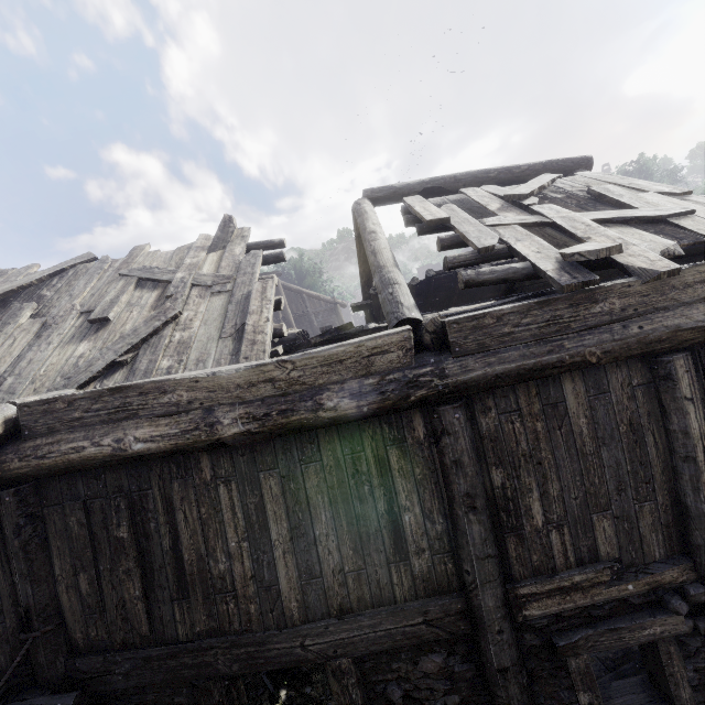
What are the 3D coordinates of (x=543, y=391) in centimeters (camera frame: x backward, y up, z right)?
(-374, -41, 203)

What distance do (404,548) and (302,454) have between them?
150cm

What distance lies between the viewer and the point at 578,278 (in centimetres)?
364

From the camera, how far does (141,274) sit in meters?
6.87

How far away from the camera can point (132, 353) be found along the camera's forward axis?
207 inches

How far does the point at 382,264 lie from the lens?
535cm

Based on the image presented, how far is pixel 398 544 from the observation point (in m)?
3.81

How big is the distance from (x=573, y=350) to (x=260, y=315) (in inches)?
164

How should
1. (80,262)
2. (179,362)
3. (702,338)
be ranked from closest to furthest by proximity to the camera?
(702,338), (179,362), (80,262)

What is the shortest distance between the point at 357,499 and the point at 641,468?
304cm

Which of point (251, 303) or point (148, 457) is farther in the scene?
point (251, 303)

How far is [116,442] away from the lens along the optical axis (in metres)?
3.72

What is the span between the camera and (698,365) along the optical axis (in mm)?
3691

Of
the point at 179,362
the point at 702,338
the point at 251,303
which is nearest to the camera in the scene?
the point at 702,338

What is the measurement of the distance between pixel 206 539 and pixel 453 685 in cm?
311

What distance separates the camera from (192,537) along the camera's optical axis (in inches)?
151

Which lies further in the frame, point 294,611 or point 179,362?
point 179,362

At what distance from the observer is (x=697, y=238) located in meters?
4.07

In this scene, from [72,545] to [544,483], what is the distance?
5.14m

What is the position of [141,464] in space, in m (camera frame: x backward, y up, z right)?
(-3.86, -1.22, -2.31)

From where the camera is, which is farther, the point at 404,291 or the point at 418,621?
the point at 404,291

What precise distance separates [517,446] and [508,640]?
1996 millimetres

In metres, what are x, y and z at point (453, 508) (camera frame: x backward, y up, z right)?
(-3.72, -1.64, 1.06)
